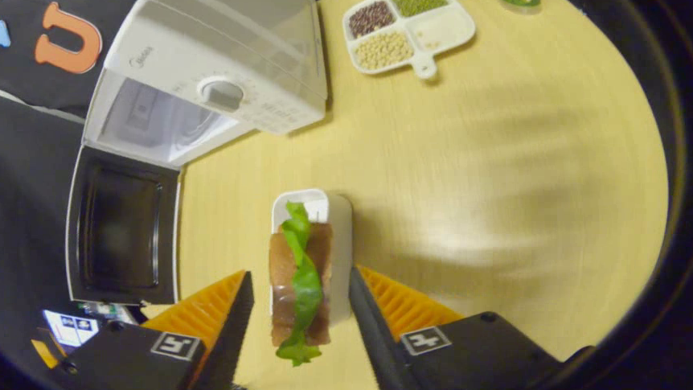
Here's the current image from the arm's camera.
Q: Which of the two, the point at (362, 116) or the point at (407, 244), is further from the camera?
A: The point at (362, 116)
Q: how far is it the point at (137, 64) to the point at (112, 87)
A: 0.111 m
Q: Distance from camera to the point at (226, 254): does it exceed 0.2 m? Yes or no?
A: Yes
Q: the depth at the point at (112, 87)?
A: 0.181 m
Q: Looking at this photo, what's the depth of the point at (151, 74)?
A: 0.151 m
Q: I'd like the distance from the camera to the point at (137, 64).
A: 0.133 m
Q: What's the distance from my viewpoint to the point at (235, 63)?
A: 0.171 m
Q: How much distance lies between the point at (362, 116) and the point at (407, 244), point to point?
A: 0.159 m
